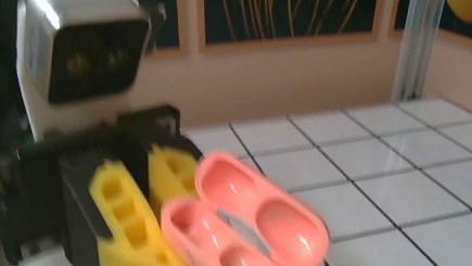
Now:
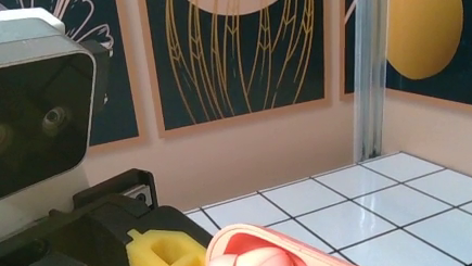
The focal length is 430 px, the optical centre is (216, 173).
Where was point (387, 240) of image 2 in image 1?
[402, 178]
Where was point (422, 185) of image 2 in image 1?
[453, 132]
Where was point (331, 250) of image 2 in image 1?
[346, 180]
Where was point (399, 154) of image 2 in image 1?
[439, 100]
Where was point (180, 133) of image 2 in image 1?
[219, 49]
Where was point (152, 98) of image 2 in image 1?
[196, 11]
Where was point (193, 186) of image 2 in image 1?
[226, 104]
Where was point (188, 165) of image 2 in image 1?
[224, 83]
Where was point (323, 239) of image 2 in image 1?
[342, 170]
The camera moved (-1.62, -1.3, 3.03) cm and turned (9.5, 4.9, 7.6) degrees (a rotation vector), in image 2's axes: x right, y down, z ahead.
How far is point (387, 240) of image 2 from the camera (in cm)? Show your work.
In image 1: (402, 178)
Lens distortion: small
Without the rotation = (402, 178) rotated by (-9.5, -4.9, -7.6) degrees = (365, 227)
Parallax in x = 365 - 387 = -22 px
Pixels from centre = 365 - 216 = 149 px
Depth = (focal length × move right - pixels from centre × move ahead) / parallax = (430 × (-1.62) - 149 × 3.03) / (-22) = (-696.6 - 451.47) / (-22) = -1148.07 / (-22) = 52.2 cm
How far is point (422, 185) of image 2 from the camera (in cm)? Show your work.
In image 1: (453, 132)
Lens distortion: small
Without the rotation = (453, 132) rotated by (-9.5, -4.9, -7.6) degrees = (403, 176)
Parallax in x = 403 - 422 = -19 px
Pixels from centre = 403 - 216 = 187 px
Depth = (focal length × move right - pixels from centre × move ahead) / parallax = (430 × (-1.62) - 187 × 3.03) / (-19) = (-696.6 - 566.61) / (-19) = -1263.21 / (-19) = 66.5 cm
